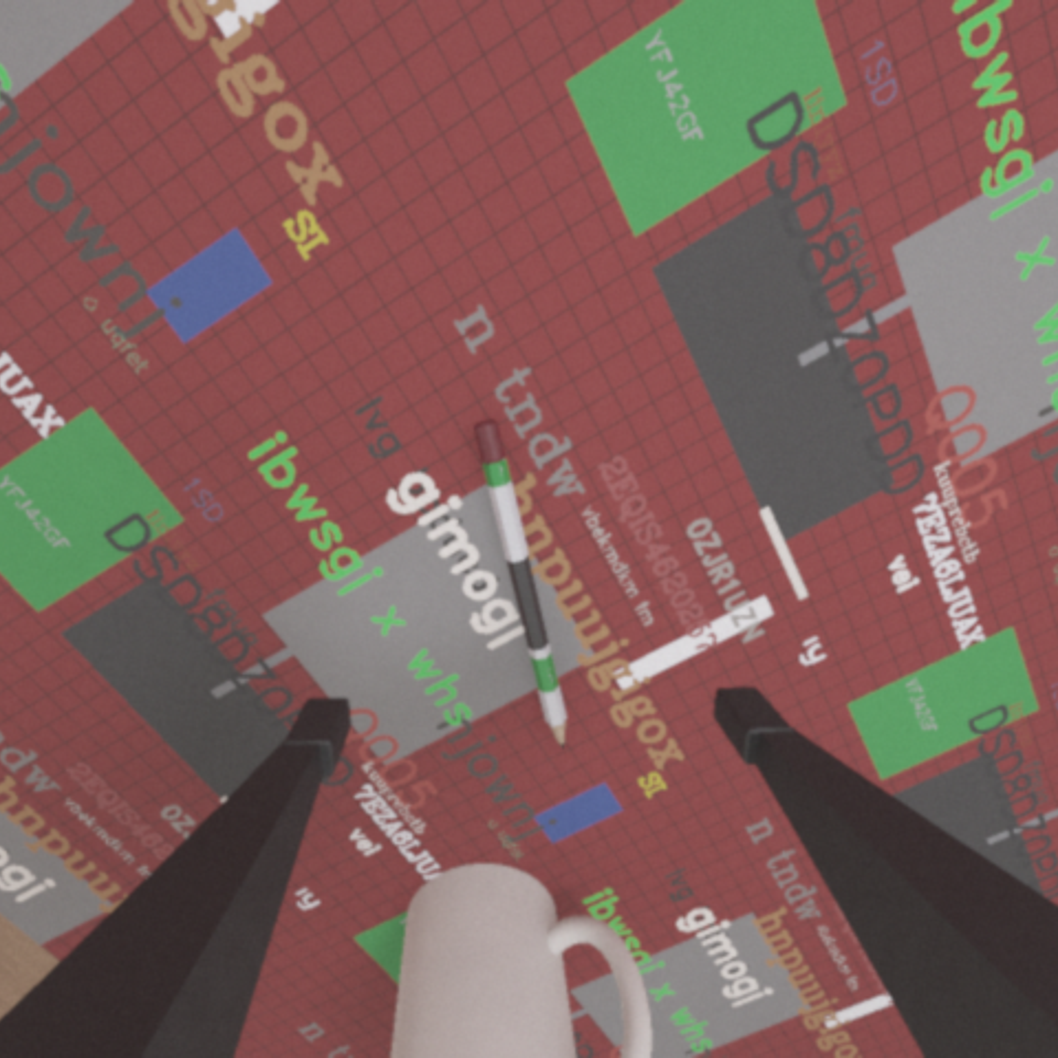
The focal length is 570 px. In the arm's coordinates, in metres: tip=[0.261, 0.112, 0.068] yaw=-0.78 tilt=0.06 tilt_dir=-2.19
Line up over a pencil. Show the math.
Pencil: at (521, 571)
Going straight down, the gripper lands at: (507, 550)
Offset right in the image ≈ 0.006 m
Offset up in the image ≈ -0.009 m
Image right, in the arm's axes = (cos(yaw), sin(yaw)) = (cos(-0.78), sin(-0.78)) = (0.711, -0.703)
Image up, in the arm's axes = (-sin(yaw), cos(yaw)) = (0.703, 0.711)
Move = offset right × image right + offset up × image up = 0.006 × (0.711, -0.703) + (-0.009) × (0.703, 0.711) = (-0.002, -0.011) m
Goal = tip + move = (0.261, 0.112) + (-0.002, -0.011) = (0.259, 0.101) m
Length of the move = √((-0.002)² + (-0.011)²) = 0.011 m
Lined up to begin with (within 0.02 m)? 0.011 < 0.02, so yes
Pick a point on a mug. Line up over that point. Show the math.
Mug: at (501, 970)
Going straight down, the gripper lands at: (507, 550)
Offset right in the image ≈ -0.006 m
Offset up in the image ≈ -0.168 m
Image right, in the arm's axes = (cos(yaw), sin(yaw)) = (cos(-0.78), sin(-0.78)) = (0.711, -0.703)
Image up, in the arm's axes = (-sin(yaw), cos(yaw)) = (0.703, 0.711)
Move = offset right × image right + offset up × image up = -0.006 × (0.711, -0.703) + (-0.168) × (0.703, 0.711) = (-0.122, -0.115) m
Goal = tip + move = (0.261, 0.112) + (-0.122, -0.115) = (0.139, -0.003) m
Length of the move = √((-0.122)² + (-0.115)²) = 0.168 m
Lined up to begin with (within 0.02 m)? 0.168 ≥ 0.02, so no
